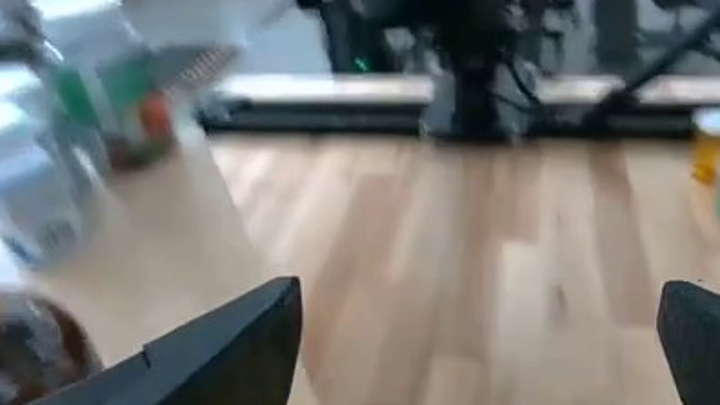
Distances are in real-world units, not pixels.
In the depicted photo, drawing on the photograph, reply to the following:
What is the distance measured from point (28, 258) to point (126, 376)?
0.348 meters

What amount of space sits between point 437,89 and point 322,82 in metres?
0.190

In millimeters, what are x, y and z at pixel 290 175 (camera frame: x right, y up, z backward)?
(-79, 32, -715)

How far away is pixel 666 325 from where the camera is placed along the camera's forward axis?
0.325 ft

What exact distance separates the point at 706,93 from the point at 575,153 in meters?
0.216

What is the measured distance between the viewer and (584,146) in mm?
683

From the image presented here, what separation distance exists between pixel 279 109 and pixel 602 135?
433 millimetres

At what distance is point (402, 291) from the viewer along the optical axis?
1.712ft

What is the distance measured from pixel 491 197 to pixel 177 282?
1.217 ft

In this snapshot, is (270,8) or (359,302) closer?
(359,302)

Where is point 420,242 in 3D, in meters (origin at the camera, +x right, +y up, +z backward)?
(0.062, -0.039, -0.577)

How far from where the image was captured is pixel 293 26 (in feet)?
12.822

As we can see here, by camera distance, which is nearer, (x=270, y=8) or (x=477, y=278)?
(x=477, y=278)

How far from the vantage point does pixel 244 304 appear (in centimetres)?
9.4

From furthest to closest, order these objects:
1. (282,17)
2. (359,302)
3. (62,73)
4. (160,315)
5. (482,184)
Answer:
(282,17) → (482,184) → (359,302) → (62,73) → (160,315)

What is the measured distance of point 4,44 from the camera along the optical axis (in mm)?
4015

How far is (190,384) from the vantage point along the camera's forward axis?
0.227ft

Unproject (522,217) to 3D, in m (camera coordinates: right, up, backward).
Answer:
(0.167, -0.015, -0.587)

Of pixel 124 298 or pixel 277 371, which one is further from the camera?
pixel 124 298

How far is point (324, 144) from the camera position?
0.769 m

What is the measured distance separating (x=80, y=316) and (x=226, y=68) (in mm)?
3235

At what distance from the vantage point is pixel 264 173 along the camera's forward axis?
726 mm

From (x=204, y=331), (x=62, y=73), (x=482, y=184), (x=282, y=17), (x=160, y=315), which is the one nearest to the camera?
(x=204, y=331)
